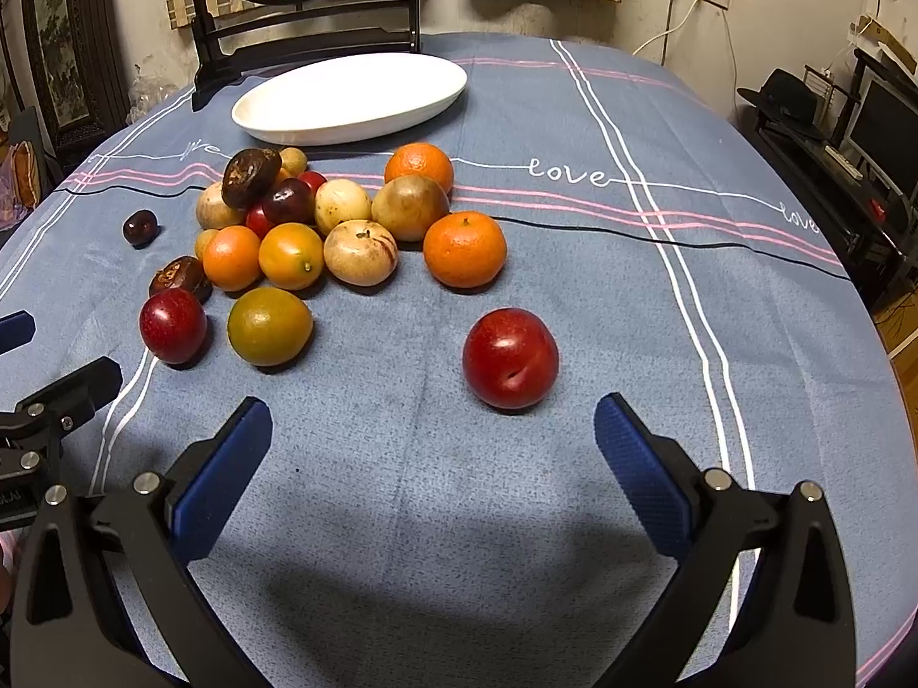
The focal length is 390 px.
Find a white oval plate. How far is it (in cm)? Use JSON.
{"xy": [350, 98], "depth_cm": 40.7}
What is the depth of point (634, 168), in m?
0.289
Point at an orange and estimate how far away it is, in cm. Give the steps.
Location: (465, 244)
Endpoints: (425, 261), (504, 238)
Size in the image = √((504 − 425)² + (261 − 238)²) = 82 px
Real size ≈ 4.3 cm
Distance from the camera = focal length × real size ÷ size in the image = 390 × 4.3 ÷ 82 = 20.5 cm
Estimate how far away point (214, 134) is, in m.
0.359
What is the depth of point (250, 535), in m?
0.119
